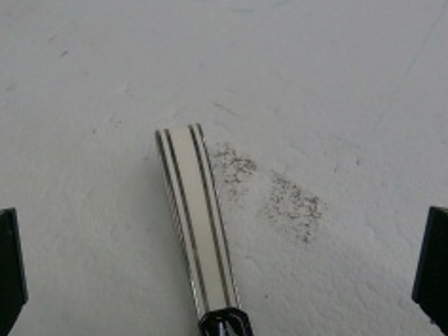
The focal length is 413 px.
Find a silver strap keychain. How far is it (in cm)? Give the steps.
Pixel: (203, 251)
Edges: (193, 287), (232, 278)
Size in pixels = sqrt((232 - 193)^2 + (287 - 278)^2) = 40 px
True size ≈ 1.3 cm
Distance = focal length * true size / size in pixels = 413 * 1.3 / 40 = 13.4 cm
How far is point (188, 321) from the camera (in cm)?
13.7
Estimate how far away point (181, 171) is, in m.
0.147
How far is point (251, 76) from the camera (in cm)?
19.4
